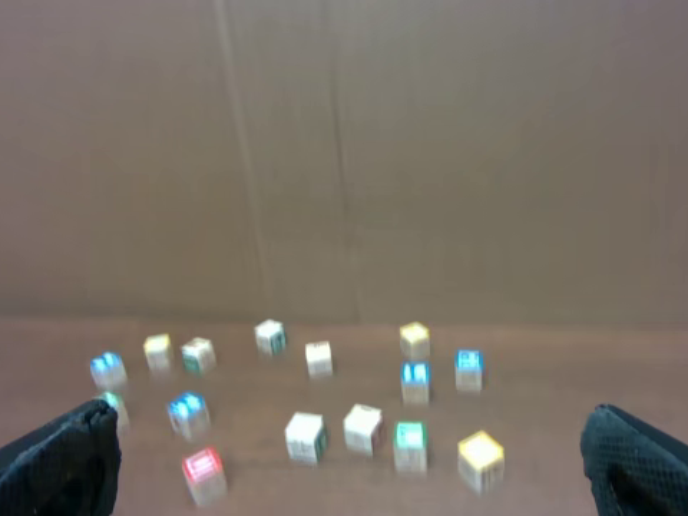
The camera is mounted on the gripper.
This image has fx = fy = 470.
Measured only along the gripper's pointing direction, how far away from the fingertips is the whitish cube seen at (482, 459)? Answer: Roughly 22.0 cm
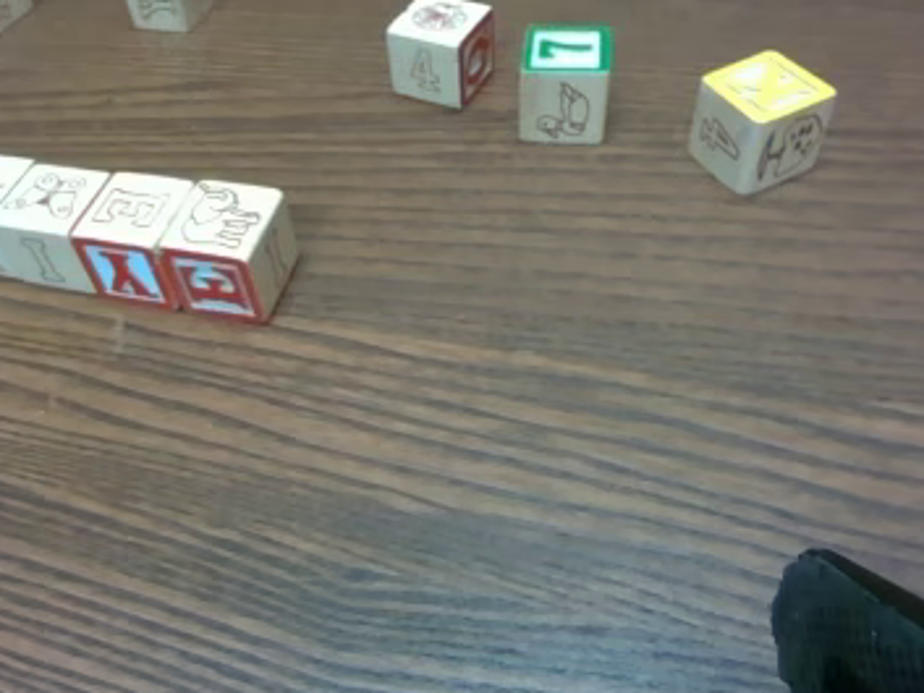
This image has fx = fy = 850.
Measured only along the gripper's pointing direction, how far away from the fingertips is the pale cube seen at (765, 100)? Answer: Roughly 18.9 cm
